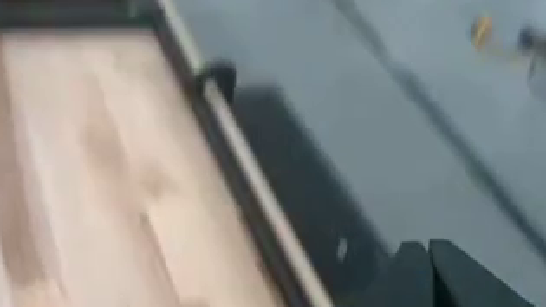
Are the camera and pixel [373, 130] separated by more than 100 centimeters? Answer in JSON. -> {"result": true}
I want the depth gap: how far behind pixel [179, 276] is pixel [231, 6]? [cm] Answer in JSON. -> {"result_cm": 207}
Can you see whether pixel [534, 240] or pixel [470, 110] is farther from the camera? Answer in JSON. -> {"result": "pixel [470, 110]"}
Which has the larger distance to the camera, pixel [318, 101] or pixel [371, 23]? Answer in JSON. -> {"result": "pixel [371, 23]"}
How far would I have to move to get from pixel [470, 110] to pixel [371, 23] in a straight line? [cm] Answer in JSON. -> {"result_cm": 70}
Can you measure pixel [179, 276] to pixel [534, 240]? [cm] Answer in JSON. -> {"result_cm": 178}
